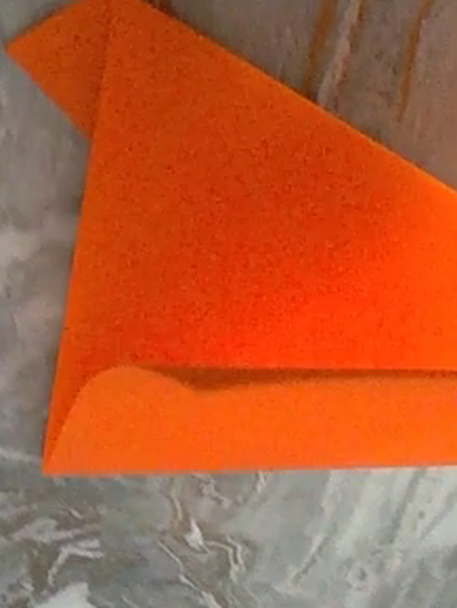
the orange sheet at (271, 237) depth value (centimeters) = 10.6
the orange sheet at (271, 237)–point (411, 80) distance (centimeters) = 2.5
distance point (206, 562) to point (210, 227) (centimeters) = 9.8
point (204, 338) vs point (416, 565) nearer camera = point (204, 338)
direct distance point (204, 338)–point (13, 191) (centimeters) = 3.2
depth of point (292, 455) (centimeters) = 14.8
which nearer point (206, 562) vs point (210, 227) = point (210, 227)
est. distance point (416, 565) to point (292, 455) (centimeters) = 7.5
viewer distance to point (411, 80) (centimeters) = 10.1
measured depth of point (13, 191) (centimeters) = 10.0
